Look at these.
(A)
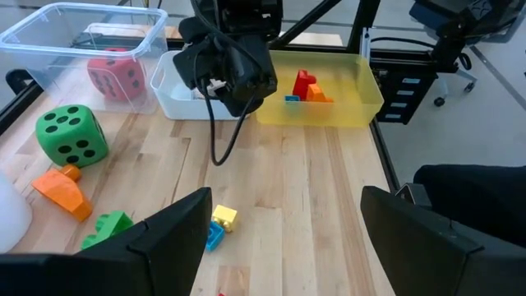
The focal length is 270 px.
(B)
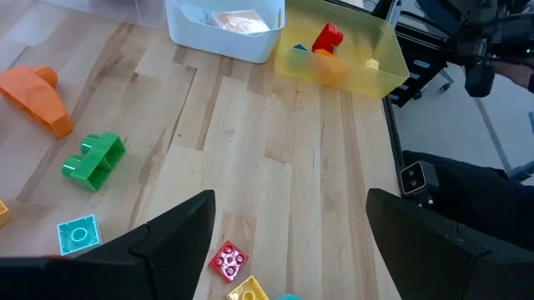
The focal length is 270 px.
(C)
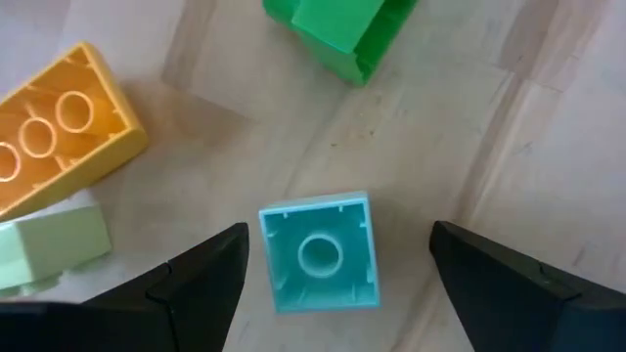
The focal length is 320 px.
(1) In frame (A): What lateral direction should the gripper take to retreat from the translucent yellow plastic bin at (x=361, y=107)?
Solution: Left.
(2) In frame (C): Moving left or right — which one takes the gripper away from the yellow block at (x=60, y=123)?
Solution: Right.
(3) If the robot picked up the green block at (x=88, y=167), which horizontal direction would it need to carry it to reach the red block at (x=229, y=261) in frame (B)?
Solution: Right.
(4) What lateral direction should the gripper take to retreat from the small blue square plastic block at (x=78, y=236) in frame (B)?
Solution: Right.
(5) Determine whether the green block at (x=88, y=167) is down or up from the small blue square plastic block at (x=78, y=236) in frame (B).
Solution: Up.
